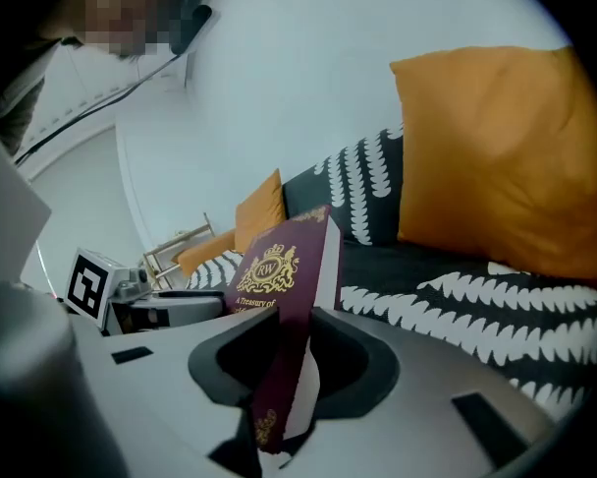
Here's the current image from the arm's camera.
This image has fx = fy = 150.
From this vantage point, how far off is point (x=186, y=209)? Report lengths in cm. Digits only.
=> 126.3
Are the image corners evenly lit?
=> No, some of the corners are darkened by vignetting.
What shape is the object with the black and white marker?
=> Roughly a cube
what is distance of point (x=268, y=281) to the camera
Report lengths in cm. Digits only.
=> 13.5
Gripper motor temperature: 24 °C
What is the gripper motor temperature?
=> The gripper motor temperature is 24 °C.
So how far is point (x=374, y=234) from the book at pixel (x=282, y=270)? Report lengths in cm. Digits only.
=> 31.2
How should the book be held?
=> Firmly, keeping it closed
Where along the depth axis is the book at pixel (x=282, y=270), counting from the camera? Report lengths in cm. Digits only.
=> 13.6
